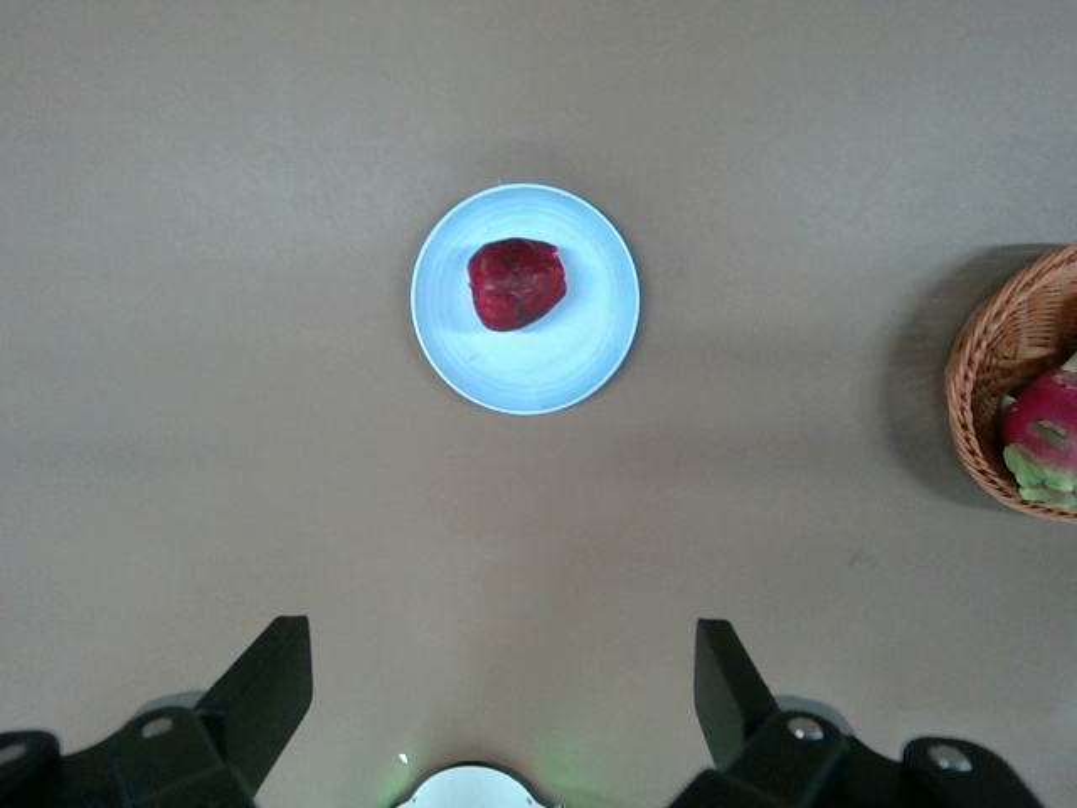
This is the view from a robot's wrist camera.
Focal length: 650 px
What would you say the width of the blue plate at pixel <541, 369> is?
A. 9.9 centimetres
B. 2.4 centimetres
C. 20.0 centimetres
D. 4.9 centimetres
Answer: C
How far back from the lens is the blue plate at pixel <541, 369>?
A. 60.0 centimetres
B. 120.3 centimetres
Answer: A
